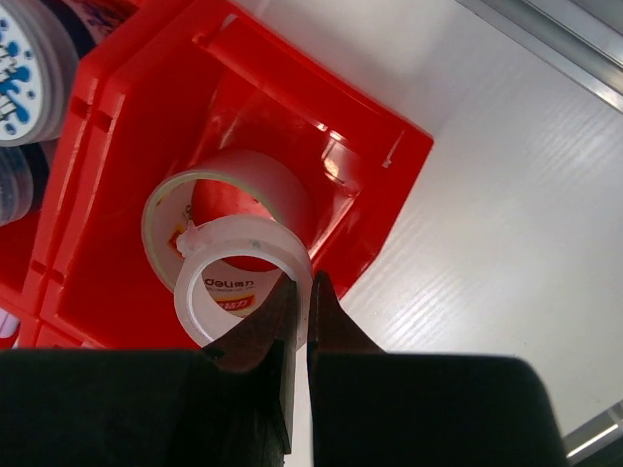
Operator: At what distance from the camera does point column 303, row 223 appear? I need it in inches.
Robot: I'd estimate 8.1 in.
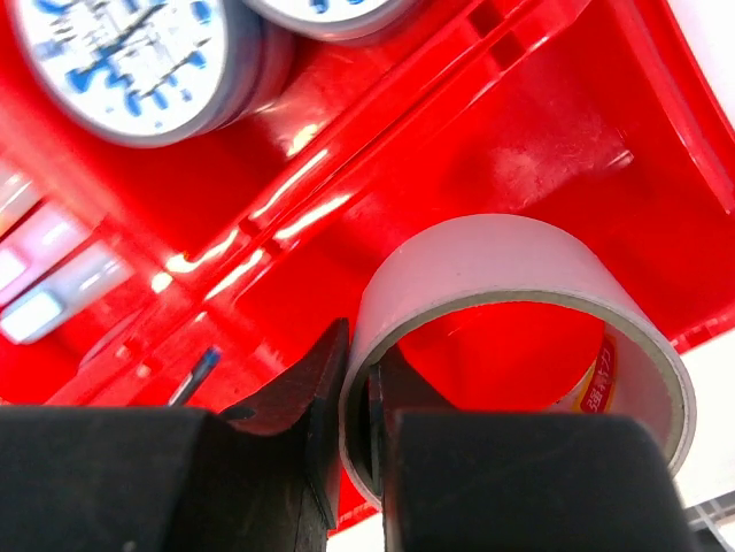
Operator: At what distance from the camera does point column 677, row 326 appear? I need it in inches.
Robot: I'd estimate 5.9 in.
